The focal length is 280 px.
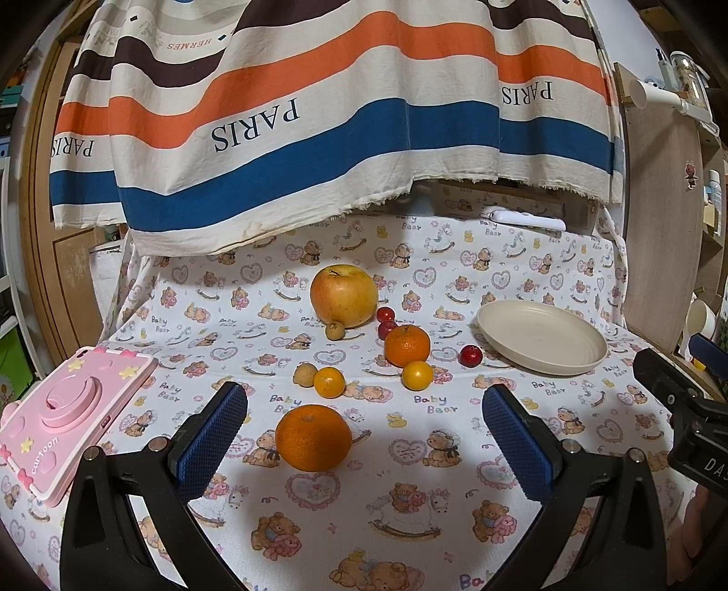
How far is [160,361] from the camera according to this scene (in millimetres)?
285

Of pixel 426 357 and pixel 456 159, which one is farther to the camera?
pixel 456 159

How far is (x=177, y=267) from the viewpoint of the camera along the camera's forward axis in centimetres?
38.6

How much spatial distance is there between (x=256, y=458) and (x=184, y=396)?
11.4cm

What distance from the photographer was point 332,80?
0.266 m

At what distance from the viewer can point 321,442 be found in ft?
0.512

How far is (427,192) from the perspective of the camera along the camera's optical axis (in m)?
0.389

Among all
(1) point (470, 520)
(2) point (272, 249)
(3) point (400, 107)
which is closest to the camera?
(1) point (470, 520)

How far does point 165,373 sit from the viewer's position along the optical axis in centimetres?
26.0

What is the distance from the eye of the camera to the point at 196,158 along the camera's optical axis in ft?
0.930

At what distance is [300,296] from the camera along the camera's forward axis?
416 mm

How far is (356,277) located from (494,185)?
15.32 inches

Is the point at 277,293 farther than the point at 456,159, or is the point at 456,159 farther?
the point at 277,293

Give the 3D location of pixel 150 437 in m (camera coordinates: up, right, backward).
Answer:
(-0.115, -0.182, -0.169)

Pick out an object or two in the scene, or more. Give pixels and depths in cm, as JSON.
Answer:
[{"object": "striped cloth", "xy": [318, 122], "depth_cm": 28.9}, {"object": "desk", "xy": [455, 477], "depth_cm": 16.0}]

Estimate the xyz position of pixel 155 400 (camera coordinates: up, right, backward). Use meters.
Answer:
(-0.098, -0.209, -0.214)

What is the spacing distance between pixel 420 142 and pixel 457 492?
38.5cm

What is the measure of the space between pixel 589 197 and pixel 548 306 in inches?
7.77
